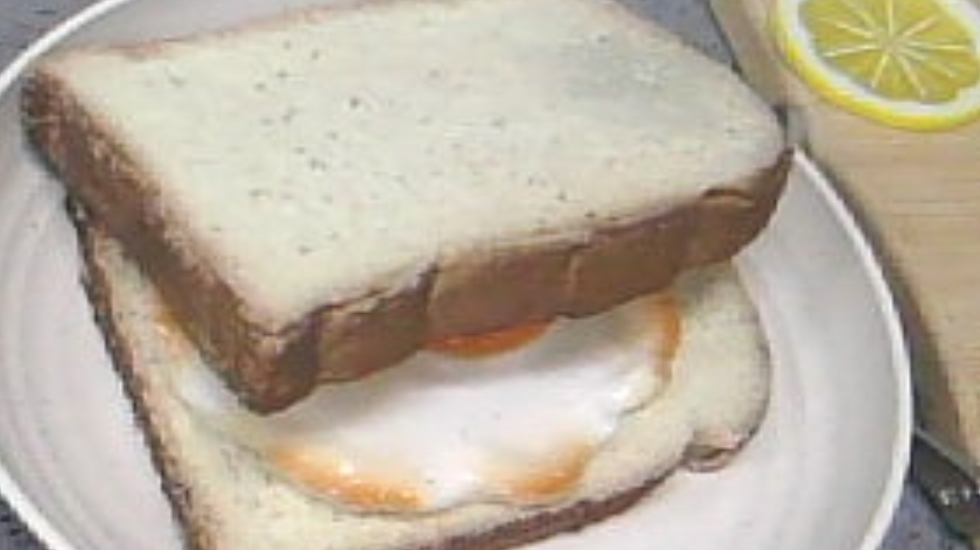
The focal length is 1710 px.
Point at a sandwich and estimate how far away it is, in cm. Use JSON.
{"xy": [411, 239], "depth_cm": 31.4}
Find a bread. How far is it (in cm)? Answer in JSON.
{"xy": [341, 187], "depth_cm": 32.6}
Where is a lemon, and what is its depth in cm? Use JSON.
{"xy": [880, 36], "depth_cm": 42.8}
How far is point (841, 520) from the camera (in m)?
0.334
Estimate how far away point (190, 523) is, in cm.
31.3
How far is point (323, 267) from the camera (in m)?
0.305
